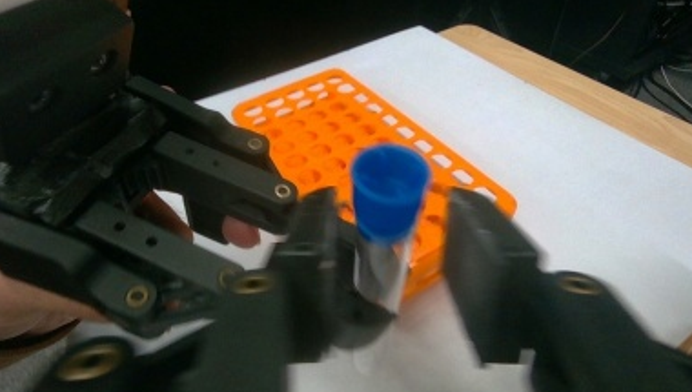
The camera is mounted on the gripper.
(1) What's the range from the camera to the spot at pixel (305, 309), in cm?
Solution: approx. 10.0 cm
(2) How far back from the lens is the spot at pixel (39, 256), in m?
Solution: approx. 0.079 m
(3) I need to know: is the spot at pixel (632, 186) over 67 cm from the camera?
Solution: no
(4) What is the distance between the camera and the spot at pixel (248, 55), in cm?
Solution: approx. 105.2 cm
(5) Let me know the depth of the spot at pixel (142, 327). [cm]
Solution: approx. 7.9 cm
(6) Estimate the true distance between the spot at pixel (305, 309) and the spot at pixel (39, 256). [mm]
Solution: approx. 57 mm
